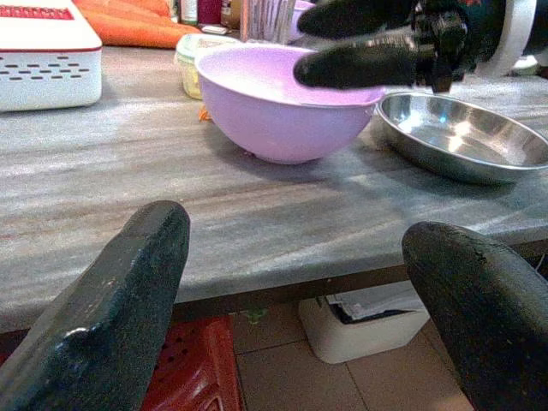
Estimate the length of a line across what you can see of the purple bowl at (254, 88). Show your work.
Real size ≈ 12.8 cm
Edges: (196, 58), (352, 139)
Size in the image = √((352 − 196)² + (139 − 58)²) = 176 px
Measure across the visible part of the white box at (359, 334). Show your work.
Real size ≈ 27.5 cm
Edges: (304, 327), (409, 341)
Size in the image = √((409 − 304)² + (341 − 327)²) = 106 px
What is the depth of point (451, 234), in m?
0.085
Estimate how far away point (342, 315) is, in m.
0.745
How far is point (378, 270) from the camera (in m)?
0.212
